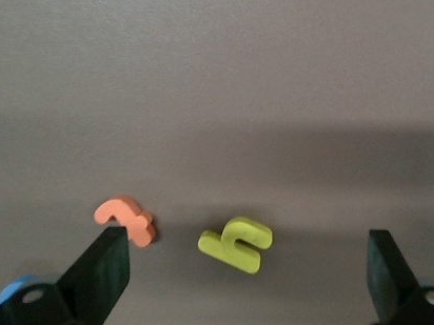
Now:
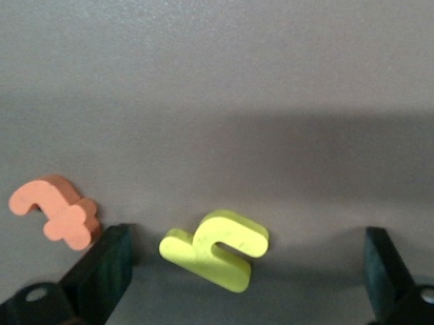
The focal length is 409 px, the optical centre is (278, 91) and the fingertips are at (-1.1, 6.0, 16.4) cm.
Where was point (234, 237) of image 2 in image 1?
[249, 235]
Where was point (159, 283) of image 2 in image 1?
[198, 269]
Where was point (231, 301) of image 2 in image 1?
[249, 279]
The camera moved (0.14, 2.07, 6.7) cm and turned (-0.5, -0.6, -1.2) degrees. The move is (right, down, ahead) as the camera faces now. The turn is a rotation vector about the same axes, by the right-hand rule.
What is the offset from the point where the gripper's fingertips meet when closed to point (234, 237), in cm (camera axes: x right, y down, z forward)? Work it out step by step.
Same point in image 1: (249, 235)
Lens distortion: small, but there's too little parallax to triangulate reliably
Depth ~ 14.1 cm
Right of the camera = (x - centre x) * depth / focal length = (234 - 278) * 14.1 / 409 = -1.5 cm
Down from the camera = (y - centre y) * depth / focal length = (237 - 91) * 14.1 / 409 = 5.0 cm
From the fingertips = (right, down, depth) - fingertips = (-1.5, 5.0, 14.1) - (-1.1, 6.0, 16.4) = (-0.4, -1.0, -2.3) cm
If I closed now, would that point be between the fingertips? maybe
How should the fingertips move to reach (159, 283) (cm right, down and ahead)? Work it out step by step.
Same point in image 1: (198, 269)
Lens distortion: small
With the camera's turn undone = (198, 269) rotated by (0.5, 0.6, 1.2) degrees = (199, 263)
Disparity in x = 199 - 159 = 40 px
Pixels from centre = 199 - 278 = -79 px
Depth = (focal length * move right - pixels from centre * move ahead) / disparity = (409 * 0.14 - (-79) * 6.7) / 40 = (57.26 - (-529.3)) / 40 = 586.56 / 40 = 14.7 cm
Right of the camera = (x - centre x) * depth / focal length = (159 - 278) * 14.7 / 409 = -4.3 cm
Down from the camera = (y - centre y) * depth / focal length = (283 - 91) * 14.7 / 409 = 6.9 cm
From the fingertips = (right, down, depth) - fingertips = (-4.3, 6.9, 14.7) - (-1.1, 6.0, 16.4) = (-3.2, 0.9, -1.7) cm
If I closed now, would that point be between the fingertips? maybe
